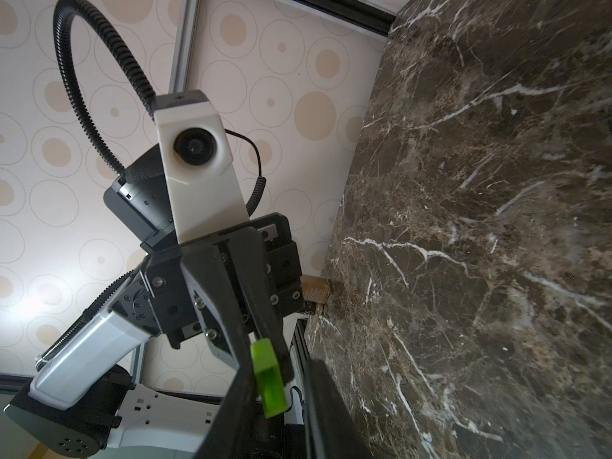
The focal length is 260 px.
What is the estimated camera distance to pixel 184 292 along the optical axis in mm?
159

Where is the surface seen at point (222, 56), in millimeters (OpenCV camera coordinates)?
(-187, -359, 555)

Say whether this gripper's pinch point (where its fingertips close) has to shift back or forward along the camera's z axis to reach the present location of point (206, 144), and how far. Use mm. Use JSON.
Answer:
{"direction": "forward", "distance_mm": 38}

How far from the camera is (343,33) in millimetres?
600

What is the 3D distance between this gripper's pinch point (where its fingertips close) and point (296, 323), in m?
0.694

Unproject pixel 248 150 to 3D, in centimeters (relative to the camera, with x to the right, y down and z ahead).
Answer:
(-14.3, -17.9, 61.5)

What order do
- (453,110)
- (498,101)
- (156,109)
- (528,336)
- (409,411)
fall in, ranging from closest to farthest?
(156,109), (528,336), (498,101), (409,411), (453,110)

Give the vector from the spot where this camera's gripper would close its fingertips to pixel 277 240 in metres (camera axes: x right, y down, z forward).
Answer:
(-0.014, -0.043, 0.095)

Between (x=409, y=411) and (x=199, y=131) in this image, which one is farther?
(x=409, y=411)

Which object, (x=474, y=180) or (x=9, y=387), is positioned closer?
(x=474, y=180)

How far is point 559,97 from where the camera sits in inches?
8.81

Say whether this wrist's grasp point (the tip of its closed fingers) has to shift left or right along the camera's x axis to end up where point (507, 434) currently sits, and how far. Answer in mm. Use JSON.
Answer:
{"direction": "right", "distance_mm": 159}

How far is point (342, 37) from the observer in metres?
0.602

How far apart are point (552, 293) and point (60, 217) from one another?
83.8 centimetres

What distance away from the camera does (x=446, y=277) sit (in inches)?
11.47

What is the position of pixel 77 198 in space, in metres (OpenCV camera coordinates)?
(-0.536, -0.067, 0.554)

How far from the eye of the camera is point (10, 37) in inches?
18.09

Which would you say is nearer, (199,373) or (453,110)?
(453,110)

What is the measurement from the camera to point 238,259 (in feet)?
0.469

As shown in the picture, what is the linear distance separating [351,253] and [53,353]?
0.464 meters

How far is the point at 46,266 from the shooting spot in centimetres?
57.3

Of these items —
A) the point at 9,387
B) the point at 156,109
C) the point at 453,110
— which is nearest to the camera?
the point at 156,109

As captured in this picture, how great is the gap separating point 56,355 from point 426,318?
1.387 ft

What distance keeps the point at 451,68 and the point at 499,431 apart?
1.201 ft

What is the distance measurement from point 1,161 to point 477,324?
2.925 ft

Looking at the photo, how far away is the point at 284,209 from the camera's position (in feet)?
2.200

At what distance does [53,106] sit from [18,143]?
111 mm
